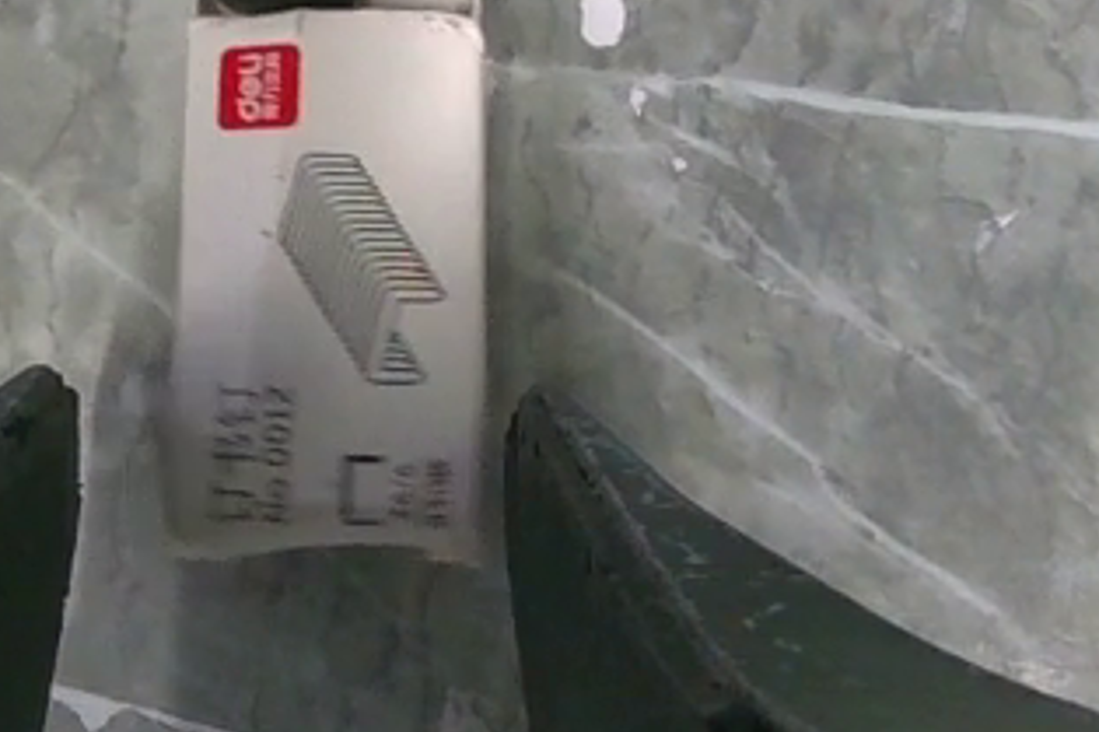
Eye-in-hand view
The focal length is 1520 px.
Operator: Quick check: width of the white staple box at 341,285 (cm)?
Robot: Roughly 2.9 centimetres
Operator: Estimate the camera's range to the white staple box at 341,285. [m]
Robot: Roughly 0.144 metres
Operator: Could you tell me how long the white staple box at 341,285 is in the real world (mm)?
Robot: Roughly 51 millimetres
